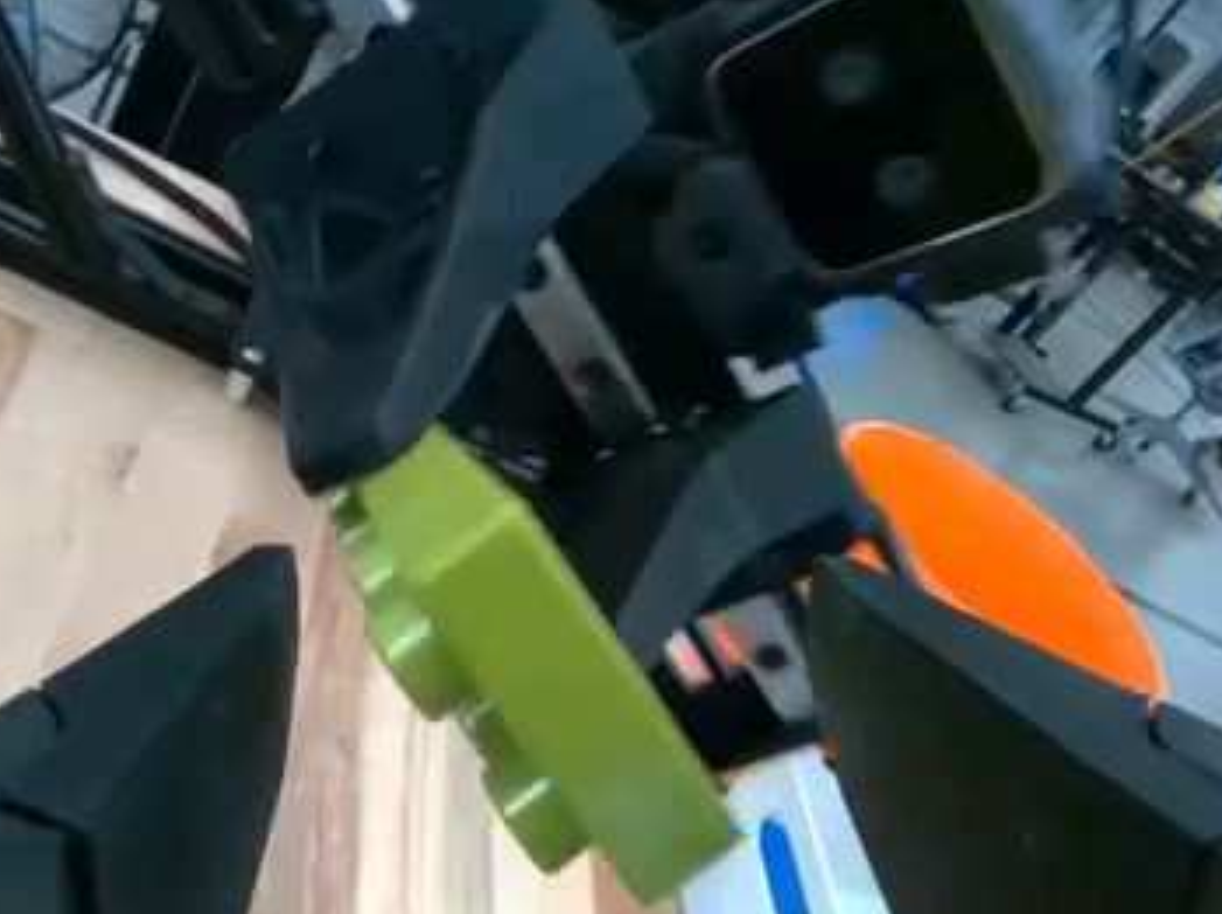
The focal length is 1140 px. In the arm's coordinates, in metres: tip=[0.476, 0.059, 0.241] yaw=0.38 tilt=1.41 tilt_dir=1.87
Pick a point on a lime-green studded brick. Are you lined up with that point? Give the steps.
Lime-green studded brick: at (505, 660)
Spot straight below the gripper: below the image
Offset right in the image ≈ -0.010 m
Offset up in the image ≈ -0.020 m, after correcting for the viewing angle (in raw pixels, the point is above the landing spot)
Image right, in the arm's axes = (cos(yaw), sin(yaw)) = (cos(0.38), sin(0.38)) = (0.929, 0.371)
Image up, in the arm's axes = (-sin(yaw), cos(yaw)) = (-0.371, 0.929)
Move = offset right × image right + offset up × image up = -0.010 × (0.929, 0.371) + (-0.020) × (-0.371, 0.929) = (-0.002, -0.022) m
New position = tip + move = (0.476, 0.059) + (-0.002, -0.022) = (0.474, 0.037) m
Length of the move = √((-0.002)² + (-0.022)²) = 0.022 m
Lined up (within 0.02 m)? 0.022 ≥ 0.02, so no
